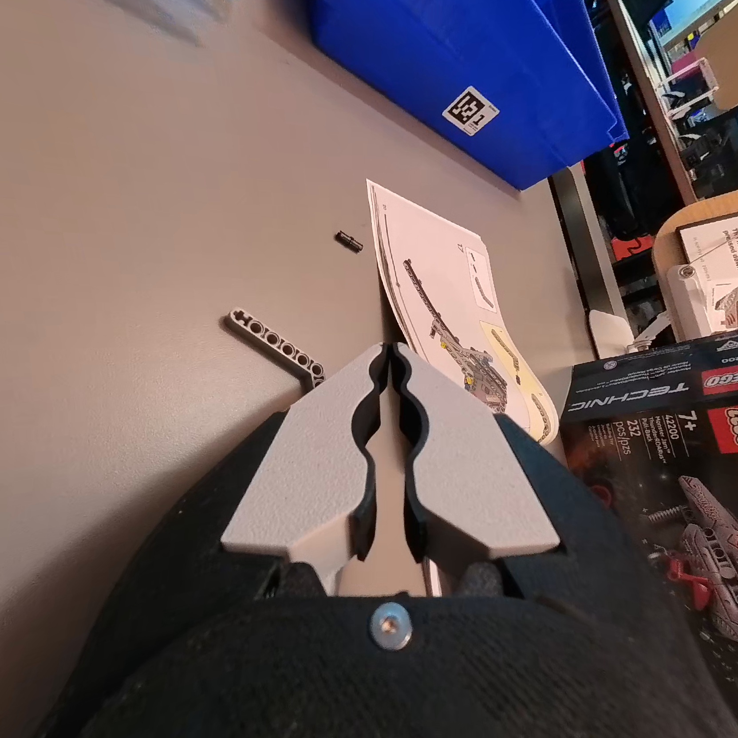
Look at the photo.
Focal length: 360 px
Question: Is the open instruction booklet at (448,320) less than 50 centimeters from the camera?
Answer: Yes.

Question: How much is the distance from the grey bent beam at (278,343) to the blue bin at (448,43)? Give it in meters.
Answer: 0.240

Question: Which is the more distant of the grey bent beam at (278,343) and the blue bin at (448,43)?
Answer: blue bin

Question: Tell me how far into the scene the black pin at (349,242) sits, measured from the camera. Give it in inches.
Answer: 8.2

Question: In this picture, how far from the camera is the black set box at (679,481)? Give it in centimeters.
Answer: 23.9

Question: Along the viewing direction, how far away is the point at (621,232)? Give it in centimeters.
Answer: 199.9

